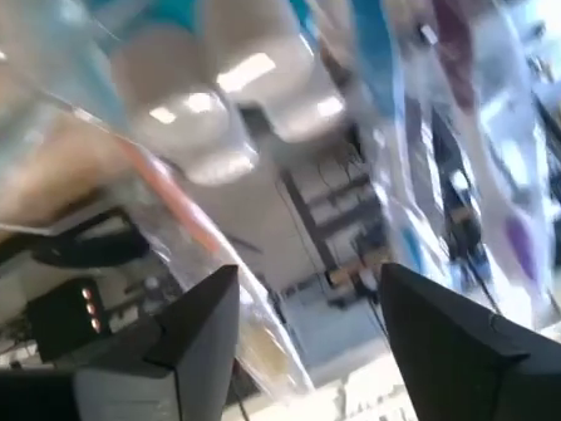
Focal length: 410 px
Guess how far pixel [89, 137] is from the lens. Answer in mm.
Roughly 235 mm

Guess how far pixel [89, 308] is from the lens. Answer in mm.
Roughly 2868 mm

Guess how far pixel [296, 236] is from the lens. Answer in mm.
Roughly 3232 mm

Guess how far pixel [42, 279] is from the lens. Answer in mm.
Roughly 2703 mm

Guess how far pixel [234, 331] is from the lens. Answer in mm.
Roughly 94 mm

Guess how far pixel [520, 405] is from the lens. Answer in mm.
Roughly 55 mm

